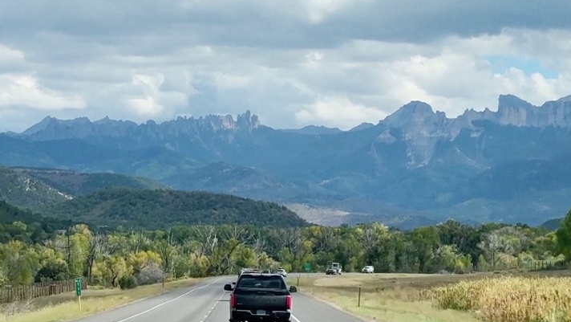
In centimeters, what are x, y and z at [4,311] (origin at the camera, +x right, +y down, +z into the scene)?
(-1703, 909, 5986)

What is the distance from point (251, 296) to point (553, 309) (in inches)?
431

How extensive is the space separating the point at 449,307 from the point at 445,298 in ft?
7.36

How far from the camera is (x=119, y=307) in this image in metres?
56.4

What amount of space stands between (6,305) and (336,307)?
25.3 meters

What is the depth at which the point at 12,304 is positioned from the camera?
215 ft

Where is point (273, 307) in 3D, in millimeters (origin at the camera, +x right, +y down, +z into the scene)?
(-404, 4716, 32254)

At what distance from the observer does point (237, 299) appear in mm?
32333

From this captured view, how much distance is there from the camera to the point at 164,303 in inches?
2343

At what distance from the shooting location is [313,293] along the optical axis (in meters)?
77.7

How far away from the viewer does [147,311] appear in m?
50.1

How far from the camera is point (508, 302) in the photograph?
40992 millimetres

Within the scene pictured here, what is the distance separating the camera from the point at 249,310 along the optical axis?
3238 centimetres

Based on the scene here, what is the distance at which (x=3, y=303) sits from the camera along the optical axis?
73.0m

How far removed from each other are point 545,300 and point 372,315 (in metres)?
8.30

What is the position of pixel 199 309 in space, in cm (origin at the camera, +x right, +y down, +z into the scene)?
(-439, 756, 5070)

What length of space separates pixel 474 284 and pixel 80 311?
2192cm
